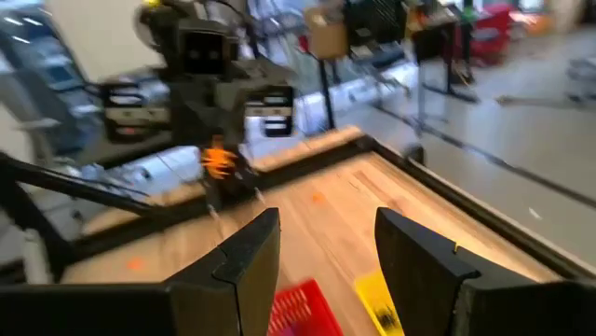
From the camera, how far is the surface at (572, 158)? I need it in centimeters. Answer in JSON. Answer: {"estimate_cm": 194.1}
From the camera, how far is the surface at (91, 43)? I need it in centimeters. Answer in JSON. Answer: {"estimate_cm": 256.9}
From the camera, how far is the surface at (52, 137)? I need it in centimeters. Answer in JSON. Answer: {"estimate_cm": 229.4}
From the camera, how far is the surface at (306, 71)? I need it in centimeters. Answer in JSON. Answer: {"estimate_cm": 343.7}
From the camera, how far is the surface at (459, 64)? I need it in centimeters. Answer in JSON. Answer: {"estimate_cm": 336.0}
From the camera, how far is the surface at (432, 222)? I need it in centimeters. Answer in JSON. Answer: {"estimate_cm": 52.5}
